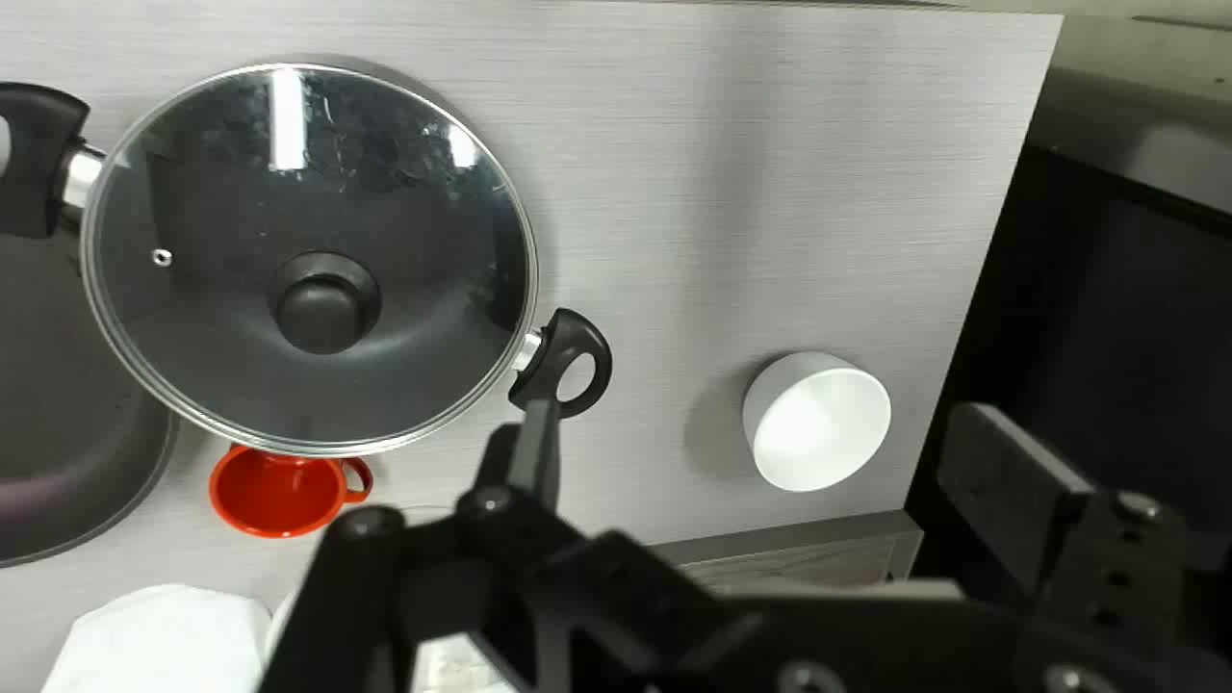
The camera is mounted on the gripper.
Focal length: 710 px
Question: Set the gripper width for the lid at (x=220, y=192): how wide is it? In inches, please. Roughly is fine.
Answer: It's about 10 in across.

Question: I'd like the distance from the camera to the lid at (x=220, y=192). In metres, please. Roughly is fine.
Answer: It's roughly 0.37 m from the lens.

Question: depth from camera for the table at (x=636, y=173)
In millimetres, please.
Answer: It's 548 mm away.

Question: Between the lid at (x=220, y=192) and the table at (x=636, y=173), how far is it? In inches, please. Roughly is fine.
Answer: Roughly 11 in in a straight line.

